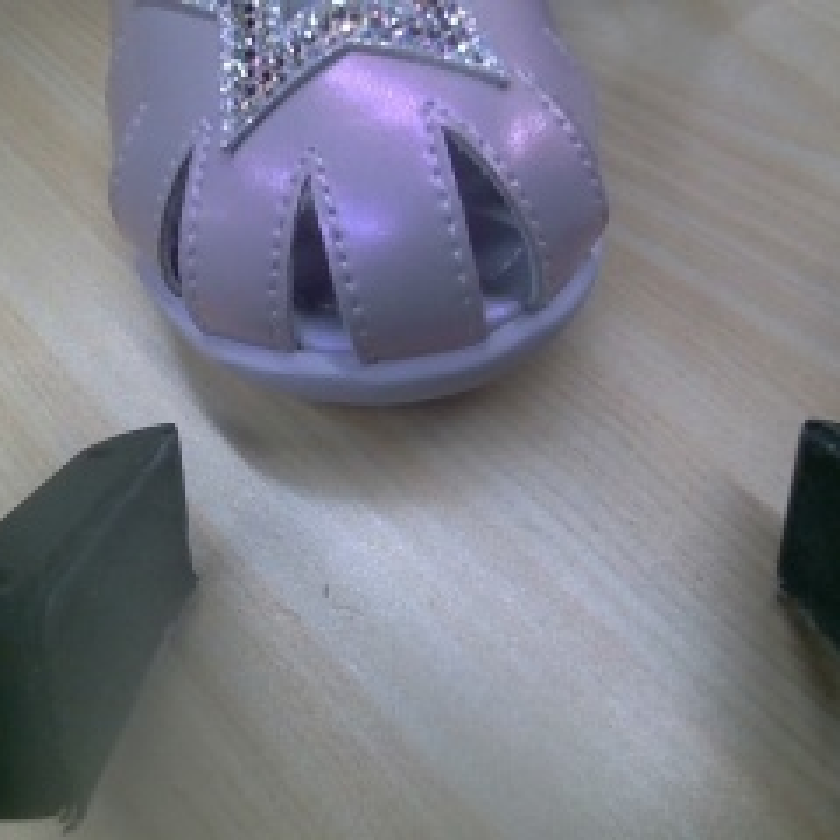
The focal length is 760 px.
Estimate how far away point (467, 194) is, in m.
0.09
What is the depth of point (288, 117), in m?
0.09
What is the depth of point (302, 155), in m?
0.09
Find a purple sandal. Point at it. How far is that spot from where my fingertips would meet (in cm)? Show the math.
Where the fingertips would meet: at (479, 463), depth ≈ 11.2 cm
Purple sandal: at (362, 194), depth ≈ 8.7 cm
Forward = object depth - fingertip depth = 8.7 - 11.2 = -2.5 cm
Right of the fingertips ≈ -1.5 cm
Down from the fingertips ≈ -3.2 cm
Straight-line distance = sqrt(forward^2 + right^2 + down^2) = sqrt((-2.5)^2 + (-1.5)^2 + (-3.2)^2) = 4.3 cm
